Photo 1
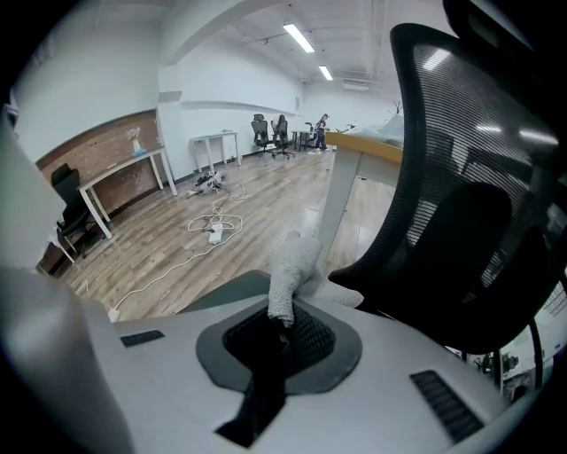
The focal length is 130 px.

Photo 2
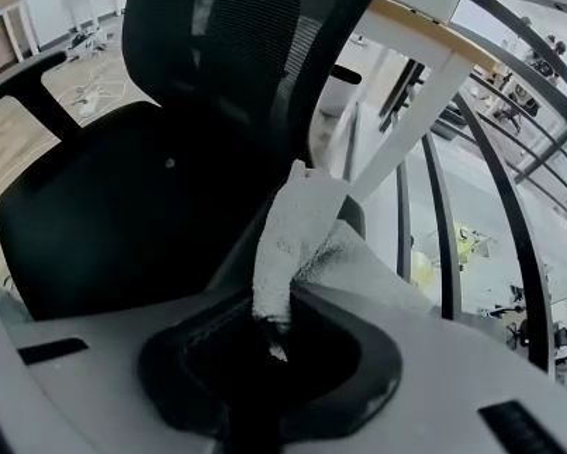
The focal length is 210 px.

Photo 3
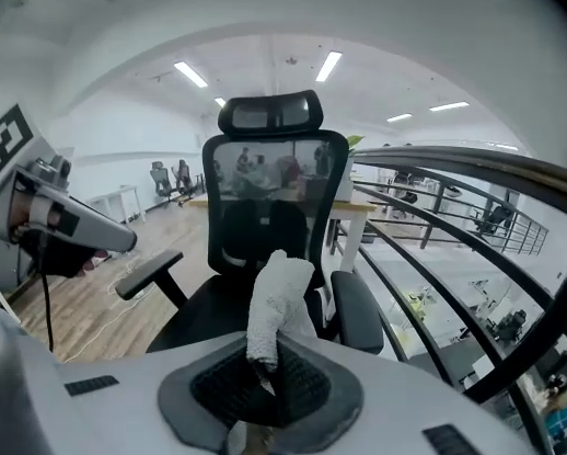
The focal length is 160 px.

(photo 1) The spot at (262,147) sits 3.79m from the camera.
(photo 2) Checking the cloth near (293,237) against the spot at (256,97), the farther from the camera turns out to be the spot at (256,97).
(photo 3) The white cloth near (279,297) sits 0.11m from the camera.
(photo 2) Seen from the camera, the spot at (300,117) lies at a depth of 0.25m.
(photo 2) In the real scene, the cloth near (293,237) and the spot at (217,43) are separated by 0.30m, point to point.
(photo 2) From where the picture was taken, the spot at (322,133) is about 1.13m away.
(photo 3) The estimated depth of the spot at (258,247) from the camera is 0.59m.
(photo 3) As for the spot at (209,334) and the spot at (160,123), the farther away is the spot at (160,123).
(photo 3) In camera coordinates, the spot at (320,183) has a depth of 0.53m.
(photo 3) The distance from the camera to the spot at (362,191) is 1.00m.
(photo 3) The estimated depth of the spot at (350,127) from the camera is 4.66m.
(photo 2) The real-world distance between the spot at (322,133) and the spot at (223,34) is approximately 1.02m.
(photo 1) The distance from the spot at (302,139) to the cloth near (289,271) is 5.46m.
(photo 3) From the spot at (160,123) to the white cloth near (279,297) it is 5.23m.
